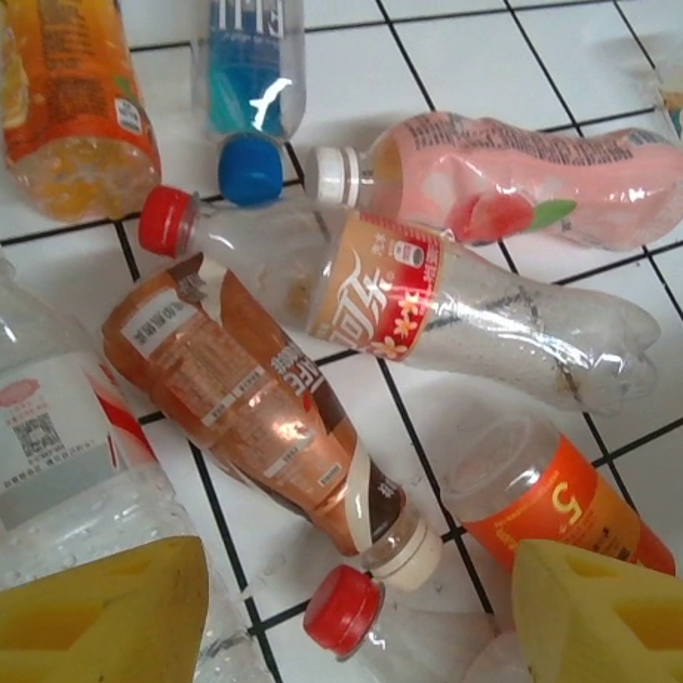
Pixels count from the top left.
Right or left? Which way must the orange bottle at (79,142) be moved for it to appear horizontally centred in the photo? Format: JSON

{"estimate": "right"}

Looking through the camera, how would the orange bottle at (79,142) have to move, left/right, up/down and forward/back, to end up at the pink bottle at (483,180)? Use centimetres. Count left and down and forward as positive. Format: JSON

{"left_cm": -16.9, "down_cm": 0.3, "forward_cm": 4.2}

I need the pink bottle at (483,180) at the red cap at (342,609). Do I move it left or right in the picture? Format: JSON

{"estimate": "left"}

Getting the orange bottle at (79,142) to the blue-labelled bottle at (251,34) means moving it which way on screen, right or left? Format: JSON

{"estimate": "right"}

